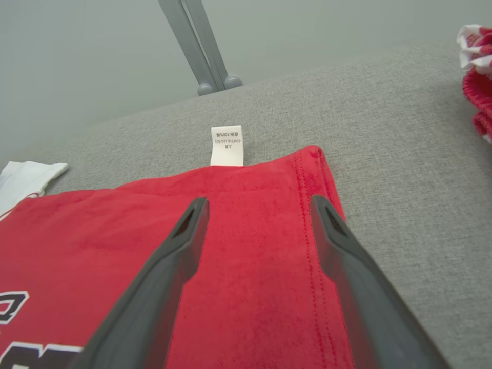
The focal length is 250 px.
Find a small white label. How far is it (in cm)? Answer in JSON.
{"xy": [226, 144], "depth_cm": 19.6}
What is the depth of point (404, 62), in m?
0.24
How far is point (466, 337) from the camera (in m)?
0.10
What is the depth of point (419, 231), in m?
0.14
